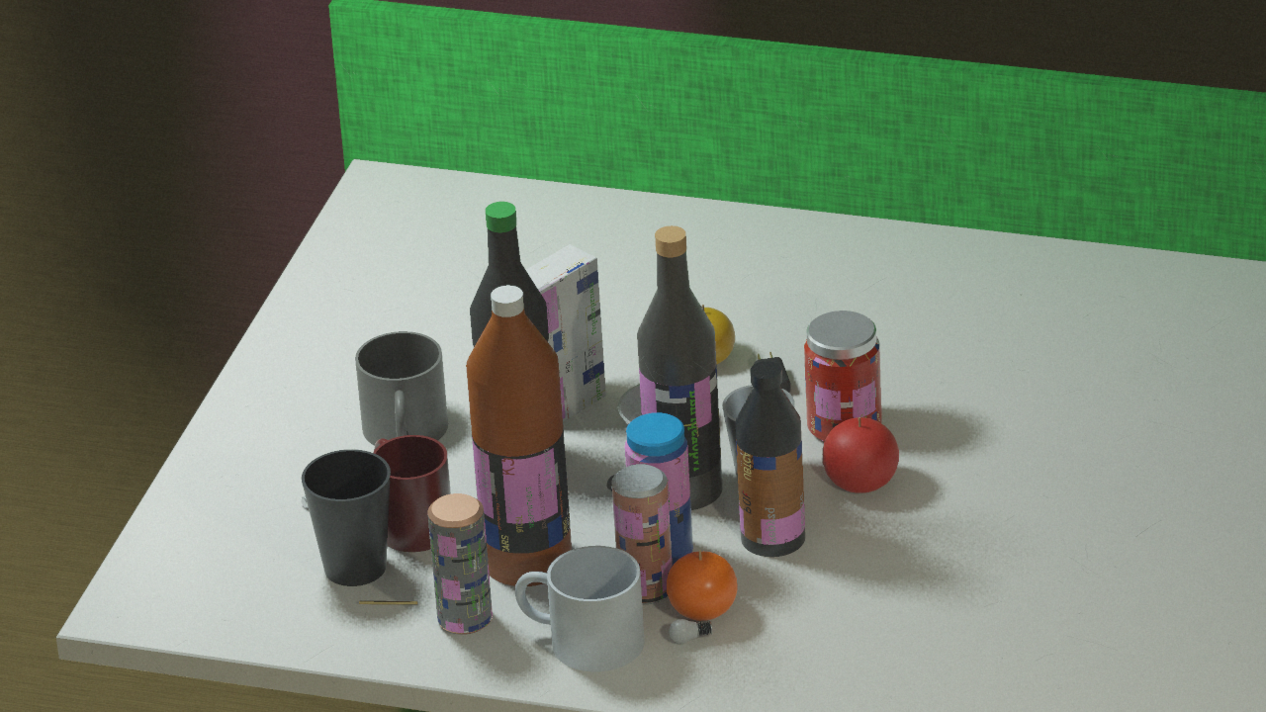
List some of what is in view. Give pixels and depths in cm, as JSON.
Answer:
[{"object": "jar", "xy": [841, 371], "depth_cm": 494.1}, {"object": "cup", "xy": [349, 513], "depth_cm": 478.2}]

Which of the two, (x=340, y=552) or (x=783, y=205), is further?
(x=783, y=205)

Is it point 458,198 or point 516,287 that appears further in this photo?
point 458,198

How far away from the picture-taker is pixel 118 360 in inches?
254.65

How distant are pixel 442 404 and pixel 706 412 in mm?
312

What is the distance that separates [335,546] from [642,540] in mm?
303

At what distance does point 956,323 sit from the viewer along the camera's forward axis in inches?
203.50

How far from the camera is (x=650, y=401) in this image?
4861mm

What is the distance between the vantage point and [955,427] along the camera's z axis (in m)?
5.014

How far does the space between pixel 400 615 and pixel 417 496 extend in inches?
4.87

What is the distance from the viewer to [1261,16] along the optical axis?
7.044 m

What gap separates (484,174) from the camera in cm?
545.8

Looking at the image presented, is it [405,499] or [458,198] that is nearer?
[405,499]

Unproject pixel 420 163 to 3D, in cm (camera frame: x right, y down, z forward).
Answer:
(-23.3, -21.1, 547.6)

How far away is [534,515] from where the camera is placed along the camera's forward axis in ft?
15.697

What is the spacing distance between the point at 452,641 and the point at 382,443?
9.32 inches

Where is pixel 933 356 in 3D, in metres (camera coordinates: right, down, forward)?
(0.309, 0.001, 5.122)

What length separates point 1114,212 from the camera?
17.241ft
